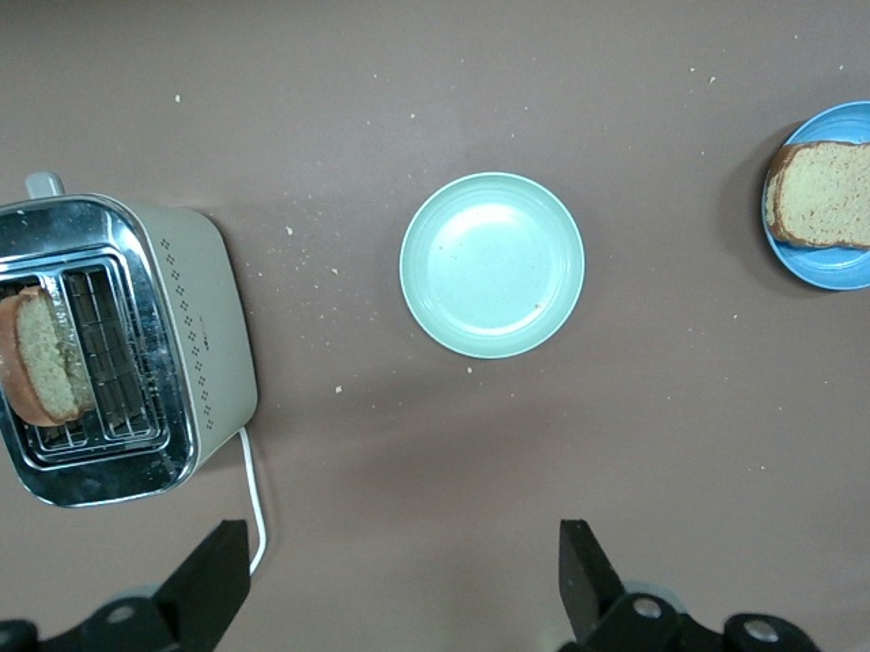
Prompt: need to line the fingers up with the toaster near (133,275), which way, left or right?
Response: The toaster near (133,275)? left.

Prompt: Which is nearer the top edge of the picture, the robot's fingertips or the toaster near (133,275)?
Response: The toaster near (133,275) is closer to the top edge than the robot's fingertips.

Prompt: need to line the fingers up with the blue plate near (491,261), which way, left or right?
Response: The blue plate near (491,261)? right.

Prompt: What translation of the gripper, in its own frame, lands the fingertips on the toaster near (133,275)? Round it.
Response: In the end effector's frame, the offset from the fingertips to the toaster near (133,275) is 23 centimetres left, 8 centimetres up and 25 centimetres forward.

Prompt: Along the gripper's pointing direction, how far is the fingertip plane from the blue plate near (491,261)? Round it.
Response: Around 43 centimetres forward.

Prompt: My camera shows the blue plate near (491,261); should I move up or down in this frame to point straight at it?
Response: Shift up, then it points at the blue plate near (491,261).

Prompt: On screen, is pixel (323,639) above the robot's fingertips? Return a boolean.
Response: False.

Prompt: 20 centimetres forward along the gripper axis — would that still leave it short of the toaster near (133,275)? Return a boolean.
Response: true

